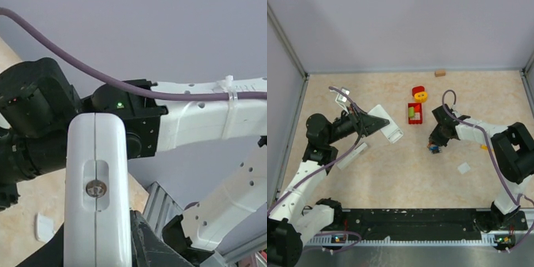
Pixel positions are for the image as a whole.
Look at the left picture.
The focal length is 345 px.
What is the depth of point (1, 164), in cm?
37.8
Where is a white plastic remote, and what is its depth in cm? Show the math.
Pixel: (96, 166)
Endpoints: (64, 208), (128, 208)
Apparent span = 128 − 64 = 64 px
True span ≈ 1.6 cm
Depth = focal length × true span / apparent span = 345 × 1.6 / 64 = 8.6 cm
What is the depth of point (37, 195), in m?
0.589
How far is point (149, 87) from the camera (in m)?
0.370
